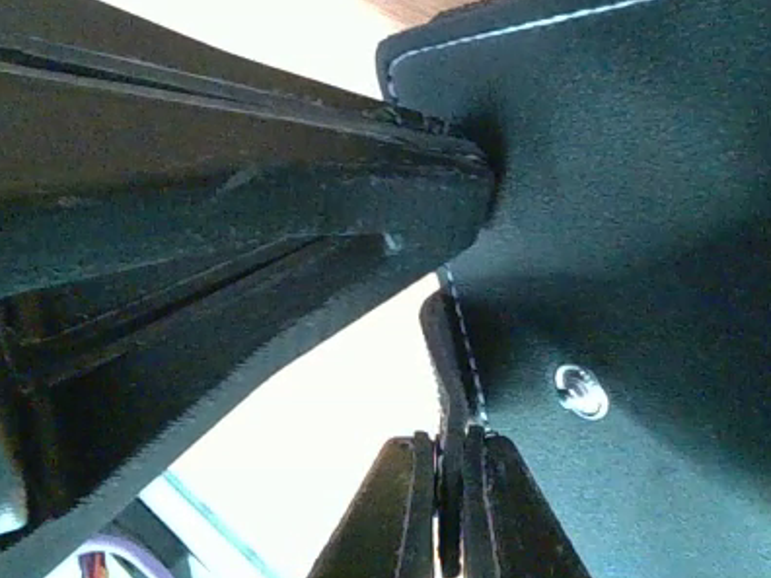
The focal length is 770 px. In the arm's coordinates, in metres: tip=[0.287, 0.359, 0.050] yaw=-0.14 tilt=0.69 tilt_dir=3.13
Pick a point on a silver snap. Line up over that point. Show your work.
Silver snap: at (579, 394)
Where the gripper would land: (541, 384)
Error right in the picture ≈ 0.006 m
Error up in the picture ≈ 0.003 m
Picture right, in the arm's axes = (cos(yaw), sin(yaw)) = (cos(-0.14), sin(-0.14)) = (0.990, -0.140)
Picture up, in the arm's axes = (-sin(yaw), cos(yaw)) = (0.140, 0.990)
Move = error right × picture right + error up × picture up = 0.006 × (0.990, -0.140) + 0.003 × (0.140, 0.990) = (0.006, 0.002) m
New position = tip + move = (0.287, 0.359) + (0.006, 0.002) = (0.293, 0.361) m
Distance to move = √(0.006² + 0.002²) = 0.006 m
Lined up already (within 0.02 m)? 0.006 < 0.02, so yes
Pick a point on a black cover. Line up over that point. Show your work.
Black cover: at (762, 220)
Where the gripper would land: (541, 384)
Error right in the picture ≈ 0.024 m
Error up in the picture ≈ 0.038 m
Picture right, in the arm's axes = (cos(yaw), sin(yaw)) = (cos(-0.14), sin(-0.14)) = (0.990, -0.140)
Picture up, in the arm's axes = (-sin(yaw), cos(yaw)) = (0.140, 0.990)
Move = error right × picture right + error up × picture up = 0.024 × (0.990, -0.140) + 0.038 × (0.140, 0.990) = (0.029, 0.034) m
New position = tip + move = (0.287, 0.359) + (0.029, 0.034) = (0.316, 0.393) m
Distance to move = √(0.029² + 0.034²) = 0.045 m
Lined up already (within 0.02 m)? 0.045 ≥ 0.02, so no
